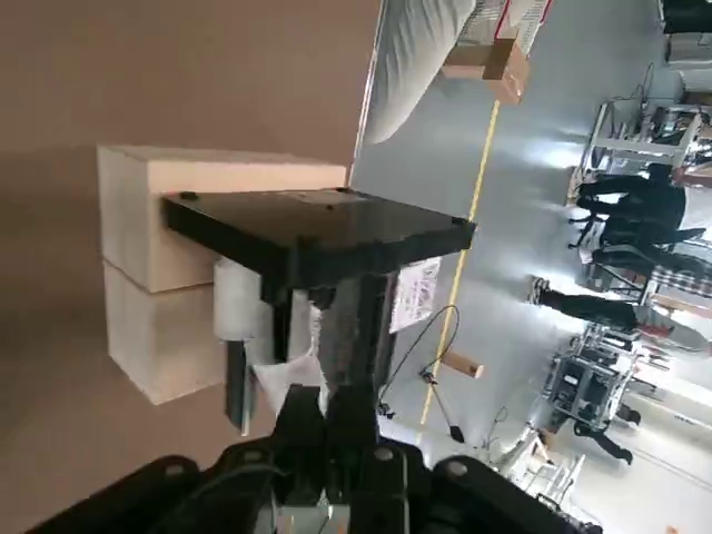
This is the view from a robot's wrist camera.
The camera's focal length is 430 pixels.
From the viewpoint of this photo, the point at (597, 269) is 472.2 cm away.
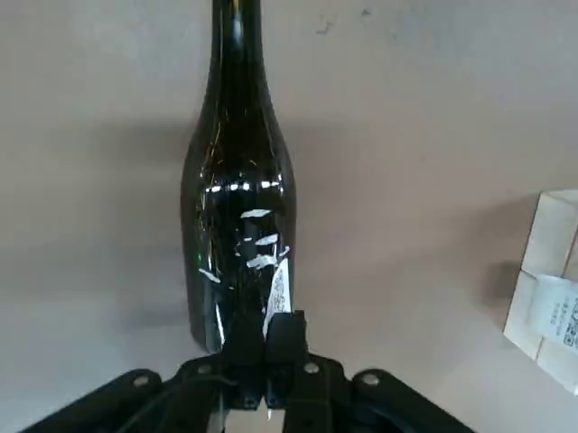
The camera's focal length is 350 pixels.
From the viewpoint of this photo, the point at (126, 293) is 31.1 cm away.
